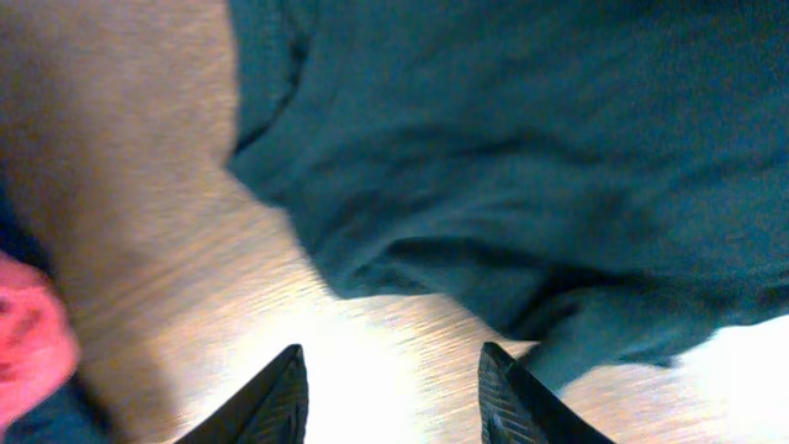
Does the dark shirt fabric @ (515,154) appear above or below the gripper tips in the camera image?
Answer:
above
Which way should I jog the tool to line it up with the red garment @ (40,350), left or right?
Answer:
left
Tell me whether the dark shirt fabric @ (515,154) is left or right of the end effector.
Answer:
right
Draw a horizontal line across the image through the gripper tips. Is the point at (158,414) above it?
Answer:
no
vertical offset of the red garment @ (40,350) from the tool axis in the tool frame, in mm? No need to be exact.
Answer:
down: 68
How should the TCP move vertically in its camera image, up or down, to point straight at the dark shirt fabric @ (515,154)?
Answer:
up
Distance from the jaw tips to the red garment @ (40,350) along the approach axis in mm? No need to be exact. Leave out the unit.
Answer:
74
